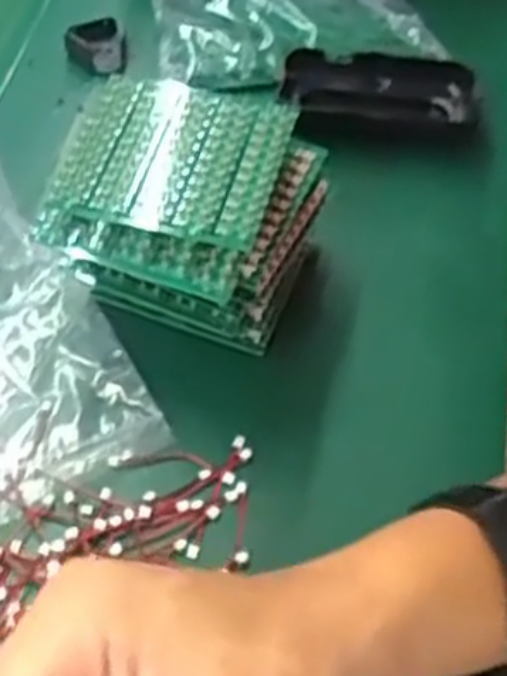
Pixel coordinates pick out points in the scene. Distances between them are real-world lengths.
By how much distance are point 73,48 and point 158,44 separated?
5.2 centimetres

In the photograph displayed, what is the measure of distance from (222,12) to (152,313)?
0.213 meters

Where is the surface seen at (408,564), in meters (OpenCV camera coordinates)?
(0.045, 0.065, 0.310)

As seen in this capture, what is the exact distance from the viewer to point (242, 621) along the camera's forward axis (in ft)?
0.894

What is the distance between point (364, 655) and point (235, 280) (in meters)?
0.171

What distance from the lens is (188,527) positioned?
43.5cm

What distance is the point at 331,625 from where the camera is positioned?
28.3 centimetres

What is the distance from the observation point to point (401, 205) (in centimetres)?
54.7

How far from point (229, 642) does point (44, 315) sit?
0.252 m

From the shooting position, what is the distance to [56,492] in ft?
1.431

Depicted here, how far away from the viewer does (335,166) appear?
1.774 ft

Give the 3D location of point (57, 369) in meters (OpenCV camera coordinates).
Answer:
(-0.091, 0.014, 0.475)

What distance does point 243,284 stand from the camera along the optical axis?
1.379ft

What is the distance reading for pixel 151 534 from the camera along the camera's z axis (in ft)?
1.411

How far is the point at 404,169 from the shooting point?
0.555 m

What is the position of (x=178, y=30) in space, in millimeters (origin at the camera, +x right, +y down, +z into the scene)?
(-45, -183, 595)
